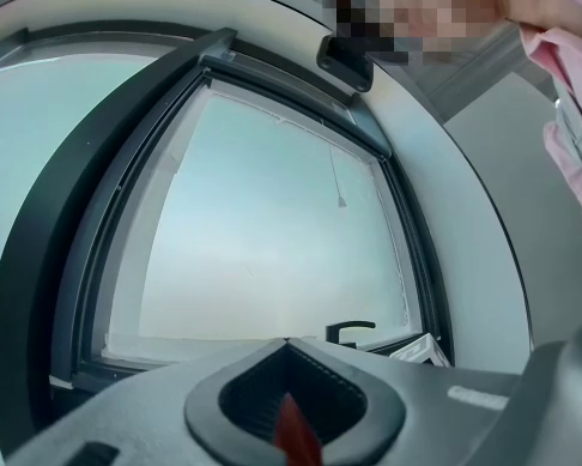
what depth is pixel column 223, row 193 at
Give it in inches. About 14.7 inches from the camera.
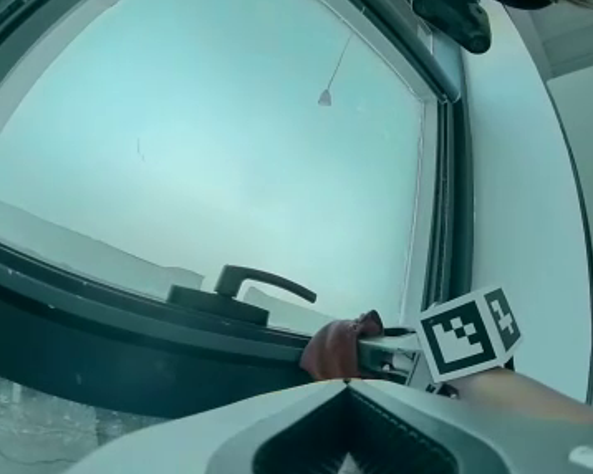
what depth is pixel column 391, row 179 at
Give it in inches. About 21.5 inches from the camera.
